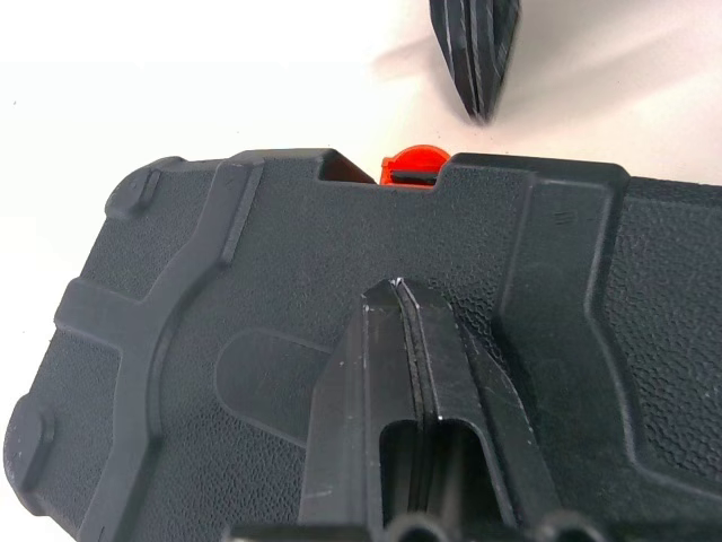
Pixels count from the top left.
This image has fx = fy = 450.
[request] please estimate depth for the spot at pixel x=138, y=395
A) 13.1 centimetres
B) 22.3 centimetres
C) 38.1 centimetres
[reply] A)
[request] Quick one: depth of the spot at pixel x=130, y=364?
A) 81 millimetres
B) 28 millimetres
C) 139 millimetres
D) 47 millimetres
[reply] C)
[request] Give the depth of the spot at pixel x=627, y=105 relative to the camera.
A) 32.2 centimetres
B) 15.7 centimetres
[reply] B)
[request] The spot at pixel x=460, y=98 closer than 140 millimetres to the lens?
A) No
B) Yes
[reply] A)
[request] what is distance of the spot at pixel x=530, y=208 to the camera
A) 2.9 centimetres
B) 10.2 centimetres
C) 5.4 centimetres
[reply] B)
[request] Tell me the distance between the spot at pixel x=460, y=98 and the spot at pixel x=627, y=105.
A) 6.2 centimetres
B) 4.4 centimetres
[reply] A)
